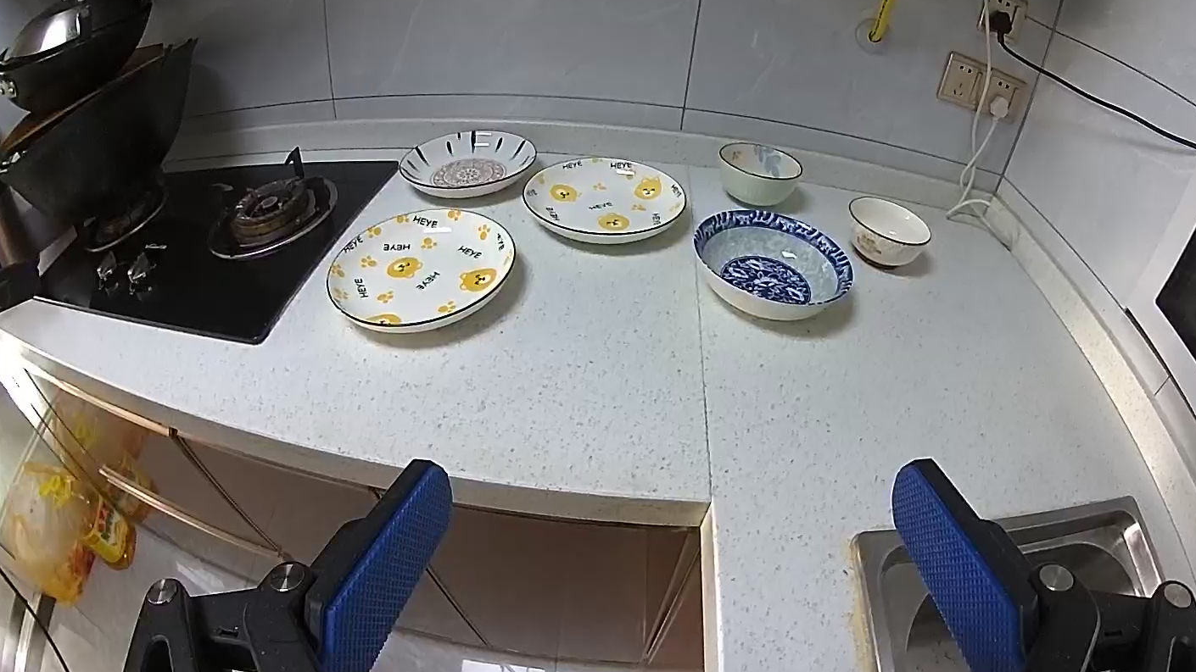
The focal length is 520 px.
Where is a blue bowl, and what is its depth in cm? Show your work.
Location: (772, 263)
Endpoints: (701, 265), (851, 265)
Size in the image = 851 − 701 = 150 px
Actual size ≈ 16.4 cm
Depth = focal length × actual size / size in the image = 520 × 16.4 / 150 = 56.9 cm
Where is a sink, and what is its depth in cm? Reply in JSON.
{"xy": [912, 648], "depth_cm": 27.1}
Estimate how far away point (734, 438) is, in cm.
40.9
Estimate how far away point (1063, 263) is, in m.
0.632
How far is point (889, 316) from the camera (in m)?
0.558
